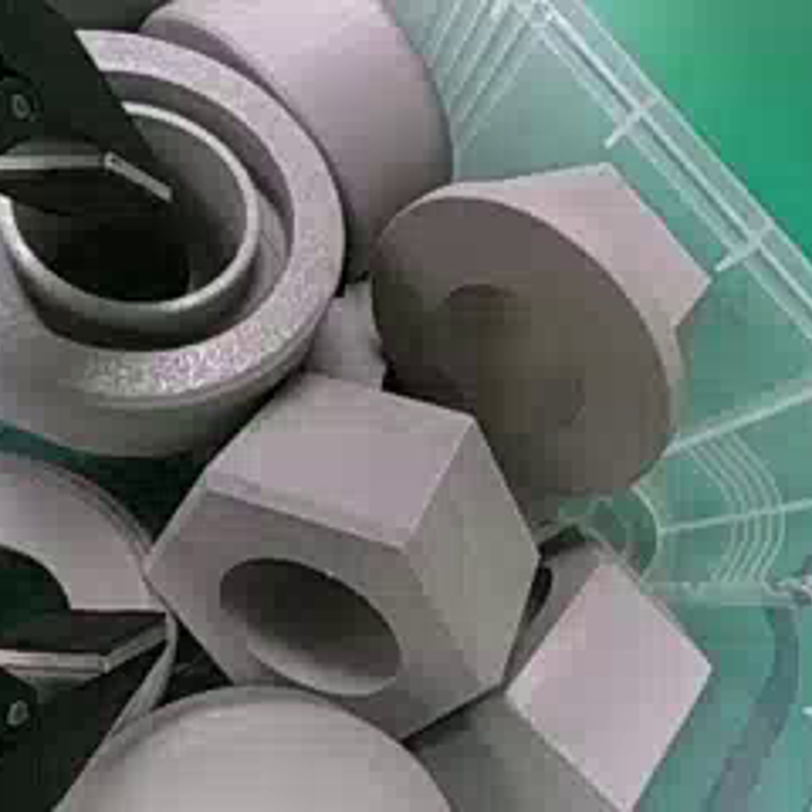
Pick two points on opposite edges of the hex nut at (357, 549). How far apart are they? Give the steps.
True size ≈ 8.7 cm
Edges: (189, 491), (521, 606)
Size in the image = √((521 − 189)² + (606 − 491)²) = 351 px
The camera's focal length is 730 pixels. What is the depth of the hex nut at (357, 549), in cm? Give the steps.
Distance from the camera = focal length × true size / size in the image = 730 × 8.7 / 351 = 18.1 cm
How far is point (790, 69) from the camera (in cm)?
47.9
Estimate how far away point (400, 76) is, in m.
0.212
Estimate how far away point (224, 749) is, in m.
0.149
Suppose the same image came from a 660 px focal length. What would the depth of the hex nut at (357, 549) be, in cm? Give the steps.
Distance from the camera = focal length × true size / size in the image = 660 × 8.7 / 351 = 16.4 cm
